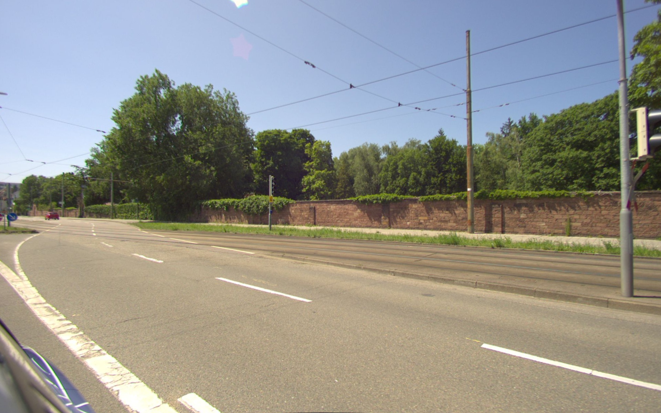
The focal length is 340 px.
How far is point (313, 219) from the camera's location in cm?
2730

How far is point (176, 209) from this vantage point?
135 feet

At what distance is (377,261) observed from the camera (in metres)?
9.86

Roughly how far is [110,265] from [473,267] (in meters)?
9.75

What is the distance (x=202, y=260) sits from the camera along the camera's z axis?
10575 mm

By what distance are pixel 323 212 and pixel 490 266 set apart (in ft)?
60.4

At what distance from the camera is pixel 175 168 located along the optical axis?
40.0 meters

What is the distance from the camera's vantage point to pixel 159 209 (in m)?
43.7

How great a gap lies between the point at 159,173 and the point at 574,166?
2084 inches

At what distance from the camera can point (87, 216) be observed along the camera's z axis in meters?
69.1

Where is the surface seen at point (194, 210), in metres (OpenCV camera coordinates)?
(-15.26, 0.54, 40.15)

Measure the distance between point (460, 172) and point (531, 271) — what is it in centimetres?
6342

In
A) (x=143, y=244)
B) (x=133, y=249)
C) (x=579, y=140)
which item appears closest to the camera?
(x=133, y=249)

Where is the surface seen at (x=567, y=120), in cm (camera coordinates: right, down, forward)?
(3346, -1134, 4754)

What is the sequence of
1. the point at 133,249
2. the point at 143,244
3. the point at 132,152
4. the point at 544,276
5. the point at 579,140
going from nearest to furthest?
the point at 544,276 < the point at 133,249 < the point at 143,244 < the point at 132,152 < the point at 579,140

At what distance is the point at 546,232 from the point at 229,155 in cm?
3526

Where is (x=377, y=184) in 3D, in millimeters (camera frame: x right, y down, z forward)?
(12107, -4770, 79566)

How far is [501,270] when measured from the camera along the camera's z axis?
327 inches

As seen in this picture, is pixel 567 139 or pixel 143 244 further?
pixel 567 139

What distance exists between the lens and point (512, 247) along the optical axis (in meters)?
12.4

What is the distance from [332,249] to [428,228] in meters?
9.94

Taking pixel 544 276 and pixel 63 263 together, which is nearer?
pixel 544 276

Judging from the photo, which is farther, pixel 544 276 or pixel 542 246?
pixel 542 246
